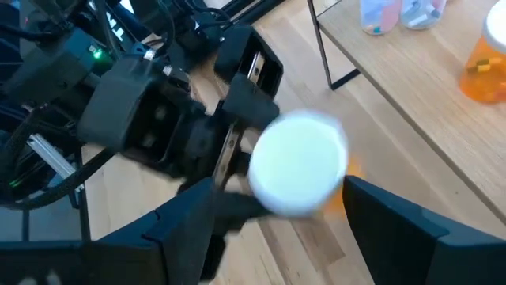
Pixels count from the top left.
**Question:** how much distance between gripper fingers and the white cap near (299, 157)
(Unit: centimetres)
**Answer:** 1.5 cm.

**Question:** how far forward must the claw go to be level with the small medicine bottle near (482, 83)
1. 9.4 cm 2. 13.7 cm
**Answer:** 1

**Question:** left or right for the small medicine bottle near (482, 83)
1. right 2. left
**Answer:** 1

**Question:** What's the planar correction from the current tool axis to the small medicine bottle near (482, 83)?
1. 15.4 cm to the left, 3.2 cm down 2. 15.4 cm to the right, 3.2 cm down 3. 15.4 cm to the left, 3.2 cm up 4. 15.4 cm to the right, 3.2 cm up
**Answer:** 4

